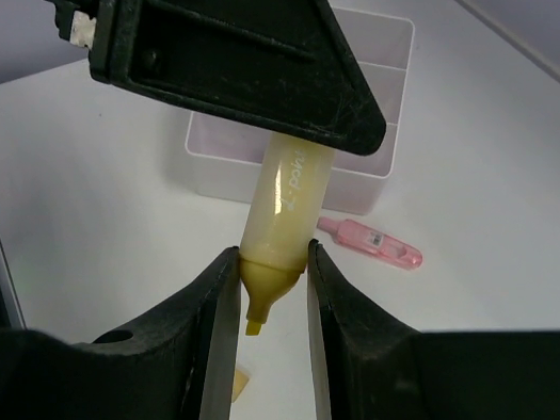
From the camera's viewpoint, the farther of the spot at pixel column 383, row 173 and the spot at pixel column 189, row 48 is the spot at pixel column 383, row 173.
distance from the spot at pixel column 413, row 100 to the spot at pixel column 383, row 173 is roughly 18.6 cm
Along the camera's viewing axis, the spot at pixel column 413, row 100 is 53.2 cm out.
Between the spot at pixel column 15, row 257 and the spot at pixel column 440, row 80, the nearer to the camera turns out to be the spot at pixel column 15, row 257.
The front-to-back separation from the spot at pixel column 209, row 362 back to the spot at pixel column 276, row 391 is 26.1 cm.
